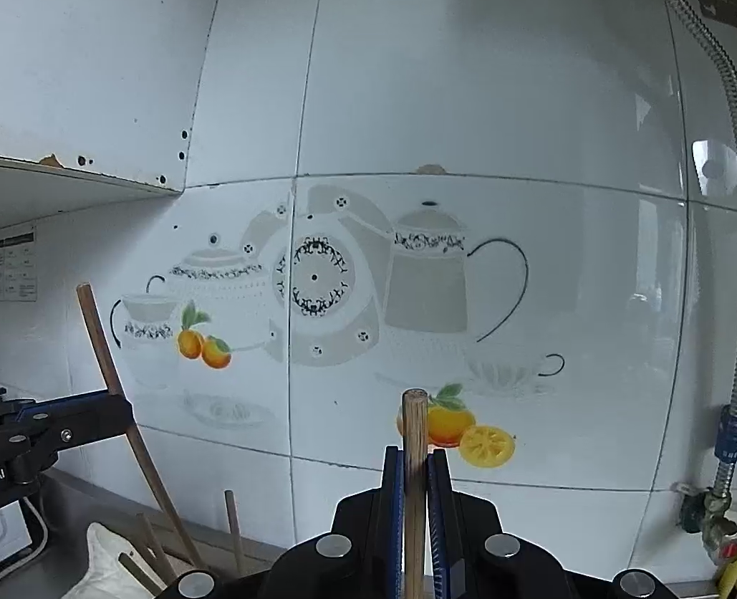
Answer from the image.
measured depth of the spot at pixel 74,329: 18.3 in
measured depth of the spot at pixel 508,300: 13.1 in
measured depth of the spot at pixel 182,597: 2.3 in
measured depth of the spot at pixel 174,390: 16.6 in
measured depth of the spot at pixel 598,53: 11.8 in
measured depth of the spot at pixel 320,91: 14.4 in
